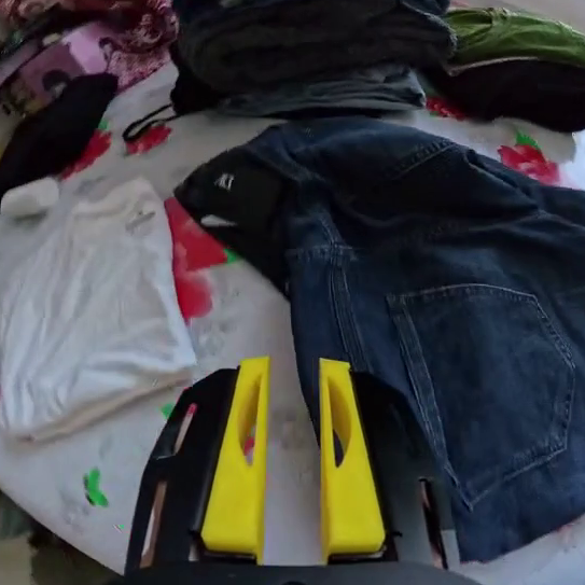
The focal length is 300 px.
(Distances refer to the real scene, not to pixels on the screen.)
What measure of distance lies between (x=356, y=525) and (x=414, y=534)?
0.014 meters

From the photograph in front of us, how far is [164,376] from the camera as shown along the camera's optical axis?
257mm

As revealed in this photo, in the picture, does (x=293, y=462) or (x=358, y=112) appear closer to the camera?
(x=293, y=462)

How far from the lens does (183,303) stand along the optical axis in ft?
1.000

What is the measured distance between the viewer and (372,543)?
4.9 centimetres

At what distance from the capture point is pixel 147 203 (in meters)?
0.359

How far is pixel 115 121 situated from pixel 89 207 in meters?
0.317

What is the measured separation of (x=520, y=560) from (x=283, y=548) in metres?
0.224

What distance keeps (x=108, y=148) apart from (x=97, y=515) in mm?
581

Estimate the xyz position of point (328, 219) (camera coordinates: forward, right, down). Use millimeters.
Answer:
(304, 35, -74)

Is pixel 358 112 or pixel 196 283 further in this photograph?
pixel 358 112

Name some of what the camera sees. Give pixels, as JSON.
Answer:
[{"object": "dark blue jeans", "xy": [468, 308]}]

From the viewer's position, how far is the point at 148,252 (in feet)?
1.054

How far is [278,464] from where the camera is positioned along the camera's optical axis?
222mm

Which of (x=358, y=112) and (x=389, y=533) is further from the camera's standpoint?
(x=358, y=112)

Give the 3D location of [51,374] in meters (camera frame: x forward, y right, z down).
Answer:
(0.264, -0.268, 0.075)

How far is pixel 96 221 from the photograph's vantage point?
1.168 ft

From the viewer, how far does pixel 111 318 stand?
0.290 metres
